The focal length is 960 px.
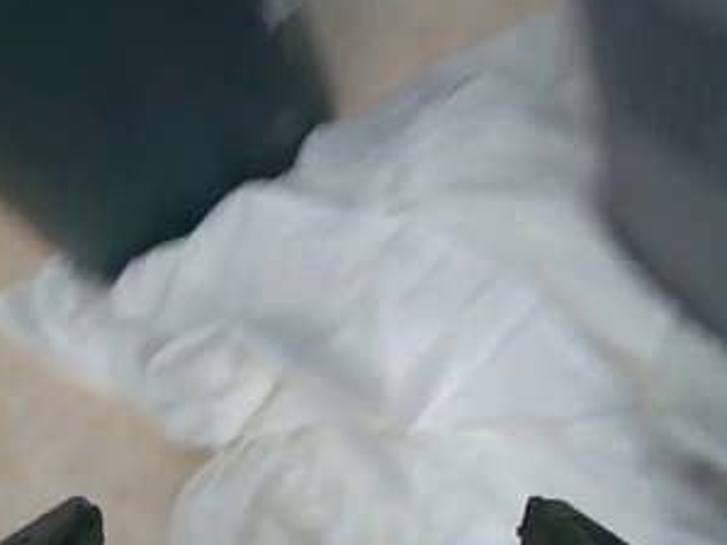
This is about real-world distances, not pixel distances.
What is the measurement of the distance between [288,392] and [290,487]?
0.154 feet

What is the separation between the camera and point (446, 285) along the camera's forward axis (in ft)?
1.52

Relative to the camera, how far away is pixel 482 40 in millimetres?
615

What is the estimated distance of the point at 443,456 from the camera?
44.9 centimetres

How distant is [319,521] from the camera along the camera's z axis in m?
0.46

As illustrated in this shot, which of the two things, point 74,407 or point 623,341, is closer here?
point 623,341

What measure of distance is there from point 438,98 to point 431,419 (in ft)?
0.64

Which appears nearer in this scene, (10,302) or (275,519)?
(275,519)

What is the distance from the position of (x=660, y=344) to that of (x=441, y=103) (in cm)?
17.9

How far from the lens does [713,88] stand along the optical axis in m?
0.26

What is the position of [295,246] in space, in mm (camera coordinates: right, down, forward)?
(-35, -12, 497)

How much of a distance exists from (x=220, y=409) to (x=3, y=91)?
0.18m

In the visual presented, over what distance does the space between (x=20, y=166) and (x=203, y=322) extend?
11.8 centimetres

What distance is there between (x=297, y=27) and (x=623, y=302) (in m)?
0.24

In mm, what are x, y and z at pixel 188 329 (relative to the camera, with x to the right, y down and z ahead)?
(-91, 30, 494)

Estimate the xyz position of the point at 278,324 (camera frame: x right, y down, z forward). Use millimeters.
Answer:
(-43, 27, 481)

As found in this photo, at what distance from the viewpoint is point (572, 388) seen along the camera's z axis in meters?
0.43

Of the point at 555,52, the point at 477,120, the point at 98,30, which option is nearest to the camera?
the point at 98,30

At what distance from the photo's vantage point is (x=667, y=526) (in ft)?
1.34

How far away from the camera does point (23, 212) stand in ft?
1.73

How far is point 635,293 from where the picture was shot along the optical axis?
1.387ft

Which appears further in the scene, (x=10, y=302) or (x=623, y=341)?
(x=10, y=302)

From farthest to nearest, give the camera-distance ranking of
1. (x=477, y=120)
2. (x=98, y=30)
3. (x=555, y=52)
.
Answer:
(x=555, y=52) → (x=477, y=120) → (x=98, y=30)
